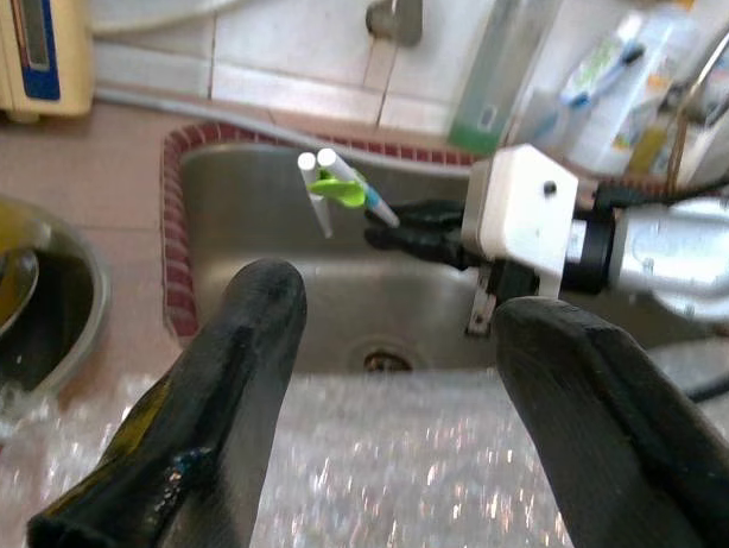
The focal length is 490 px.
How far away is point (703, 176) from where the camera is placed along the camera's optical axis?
2.399 feet

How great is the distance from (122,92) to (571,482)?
17.56 inches

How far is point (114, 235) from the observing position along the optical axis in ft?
0.827

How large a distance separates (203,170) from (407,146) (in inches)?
9.14

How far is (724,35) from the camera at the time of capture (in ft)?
2.061

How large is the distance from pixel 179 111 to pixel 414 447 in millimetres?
389

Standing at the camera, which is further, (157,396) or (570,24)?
(570,24)

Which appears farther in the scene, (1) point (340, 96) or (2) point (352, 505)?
(1) point (340, 96)

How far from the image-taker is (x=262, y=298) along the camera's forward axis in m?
0.086

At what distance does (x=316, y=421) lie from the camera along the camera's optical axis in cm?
12.8

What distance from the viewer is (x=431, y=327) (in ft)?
1.788

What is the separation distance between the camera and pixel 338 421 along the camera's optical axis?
13.1 cm

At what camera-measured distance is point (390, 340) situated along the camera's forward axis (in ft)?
1.668

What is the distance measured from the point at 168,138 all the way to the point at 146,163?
2.16 inches

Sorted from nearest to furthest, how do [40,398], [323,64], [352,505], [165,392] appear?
[165,392], [352,505], [40,398], [323,64]

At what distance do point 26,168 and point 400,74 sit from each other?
393 millimetres

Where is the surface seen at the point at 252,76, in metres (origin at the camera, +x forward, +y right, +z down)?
(0.491, -0.116, -0.204)

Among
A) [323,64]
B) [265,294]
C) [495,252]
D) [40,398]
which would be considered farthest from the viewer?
[323,64]

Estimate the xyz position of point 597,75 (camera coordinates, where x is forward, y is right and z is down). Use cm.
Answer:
(55.8, 27.5, -23.4)

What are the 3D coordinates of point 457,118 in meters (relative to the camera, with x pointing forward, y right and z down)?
(0.562, 0.110, -0.184)

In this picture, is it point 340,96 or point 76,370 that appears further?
point 340,96

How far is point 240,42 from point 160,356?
384mm

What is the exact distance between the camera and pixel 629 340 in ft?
0.247
